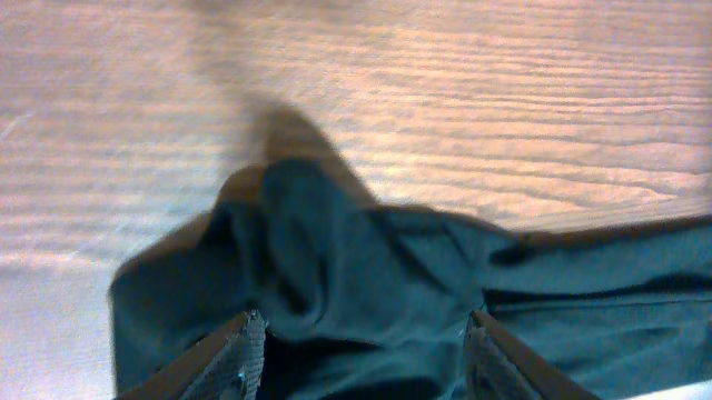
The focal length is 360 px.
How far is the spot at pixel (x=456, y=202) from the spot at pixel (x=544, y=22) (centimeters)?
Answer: 14.1 cm.
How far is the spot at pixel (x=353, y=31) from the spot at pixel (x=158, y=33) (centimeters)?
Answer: 10.9 cm.
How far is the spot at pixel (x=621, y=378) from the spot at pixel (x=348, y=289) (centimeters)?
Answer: 30.1 cm.
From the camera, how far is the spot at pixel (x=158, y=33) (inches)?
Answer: 7.6 in.
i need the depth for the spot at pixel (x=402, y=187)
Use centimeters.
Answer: 25.1 cm.
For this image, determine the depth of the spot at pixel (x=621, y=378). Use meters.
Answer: 0.342 m.
